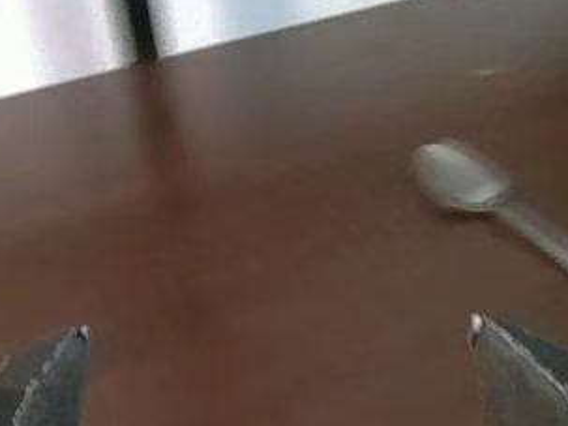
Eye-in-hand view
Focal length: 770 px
Find the distance between the spot at (x=8, y=383) and the camera.
=> about 8.9 centimeters
Range to the spot at (x=312, y=410)?
=> about 31.5 centimeters
Tell me how far it is between the spot at (x=495, y=149) and the spot at (x=25, y=389).
=> about 45.5 centimeters
Which object has the greater depth, the spot at (x=315, y=378) or the spot at (x=495, y=149)?
=> the spot at (x=495, y=149)
Guess how far the spot at (x=25, y=389) is from the lens.
=> about 8.7 centimeters
